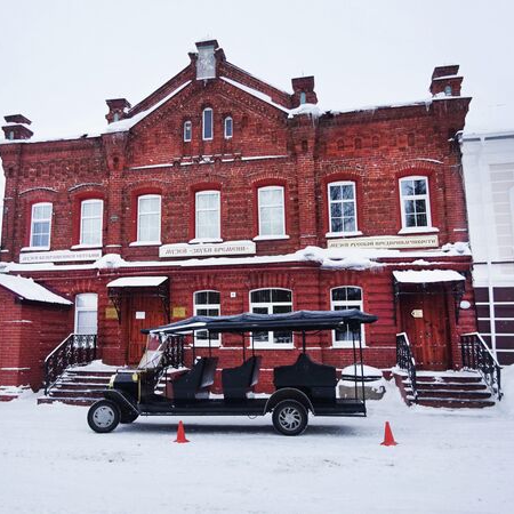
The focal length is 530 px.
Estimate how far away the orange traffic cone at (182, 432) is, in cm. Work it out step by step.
Endpoints: (180, 420), (187, 443)
Physical size: about 42.7 cm
Size in pixels = sqrt((187 - 180)^2 + (443 - 420)^2) = 24 px
Distance = focal length * physical size / size in pixels = 530 * 42.7 / 24 = 943.0 cm
